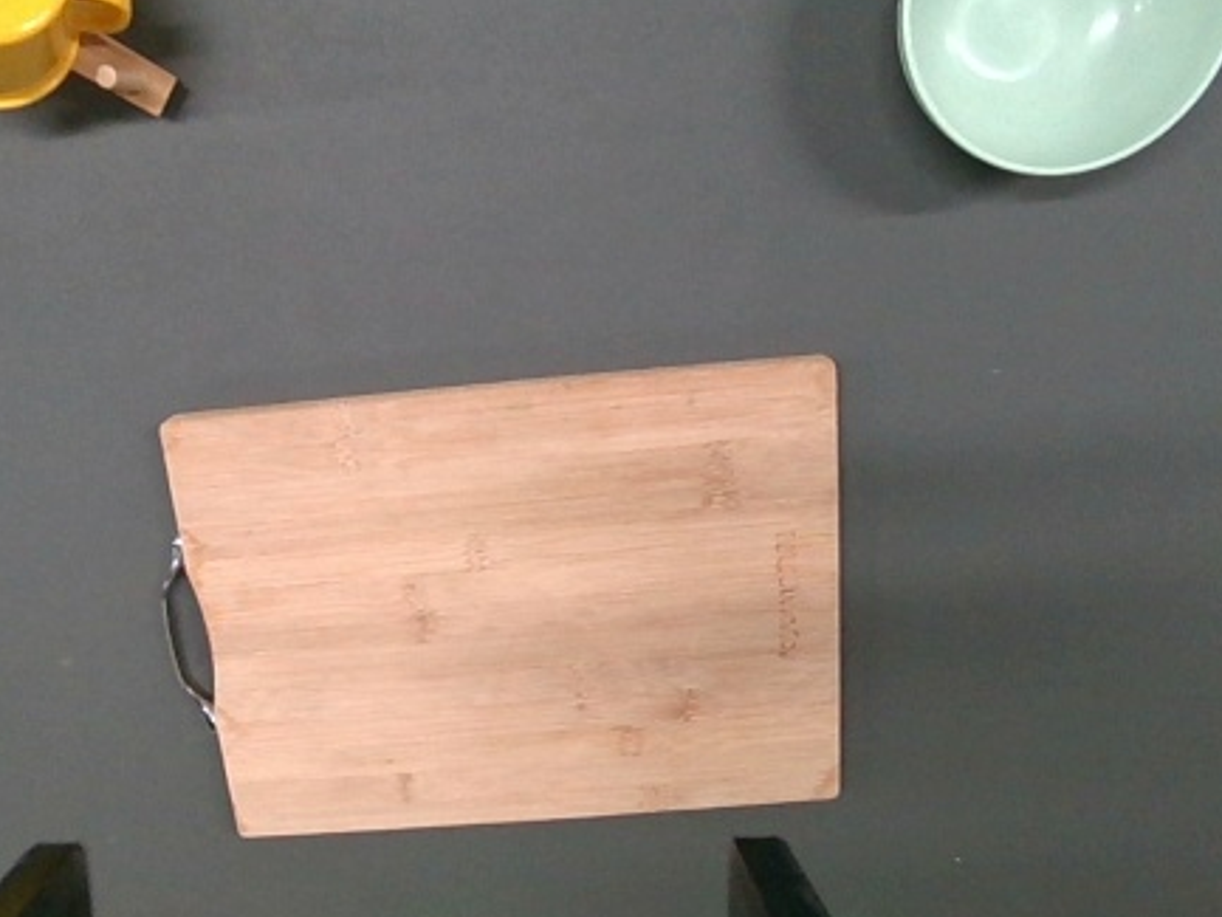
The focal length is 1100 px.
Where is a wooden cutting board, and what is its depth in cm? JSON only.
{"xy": [503, 593], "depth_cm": 55.9}
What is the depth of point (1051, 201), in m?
0.51
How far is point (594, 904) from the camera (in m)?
0.62
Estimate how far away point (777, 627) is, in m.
0.56
